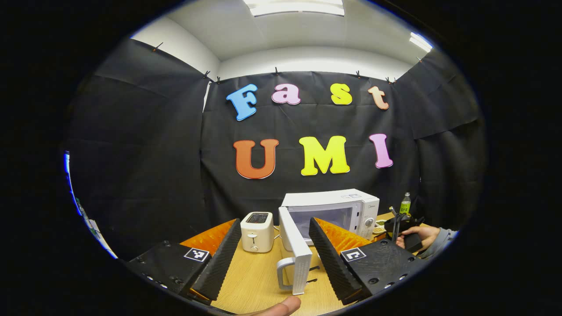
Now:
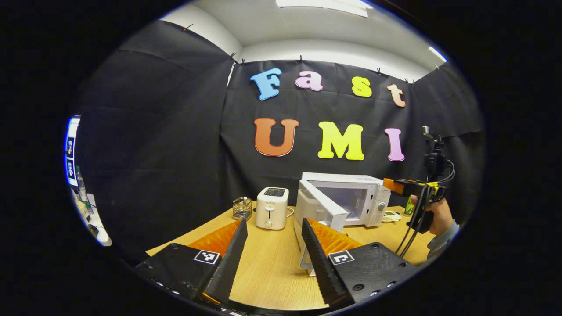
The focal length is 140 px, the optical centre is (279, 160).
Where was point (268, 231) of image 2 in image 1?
[254, 254]
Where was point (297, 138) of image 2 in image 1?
[279, 157]
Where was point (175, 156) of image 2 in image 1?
[160, 185]
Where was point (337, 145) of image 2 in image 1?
[320, 161]
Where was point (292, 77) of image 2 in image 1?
[268, 92]
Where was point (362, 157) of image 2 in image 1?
[347, 169]
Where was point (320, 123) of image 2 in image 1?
[301, 140]
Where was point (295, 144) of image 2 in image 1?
[277, 164]
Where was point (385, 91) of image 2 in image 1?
[366, 95]
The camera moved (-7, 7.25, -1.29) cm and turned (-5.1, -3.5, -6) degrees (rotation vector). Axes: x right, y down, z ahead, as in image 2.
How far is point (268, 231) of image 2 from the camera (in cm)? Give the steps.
Same point in image 1: (254, 254)
Lens distortion: too large to triangulate
Depth ≈ 50.6 cm
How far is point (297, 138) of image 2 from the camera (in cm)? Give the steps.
Same point in image 1: (279, 157)
Lens distortion: small
Corrected for the turn = (279, 157) rotated by (5.1, 3.5, 6) degrees = (289, 145)
Shift in x = 289 − 297 = -8 px, too small to triangulate
Depth ≈ 97.9 cm
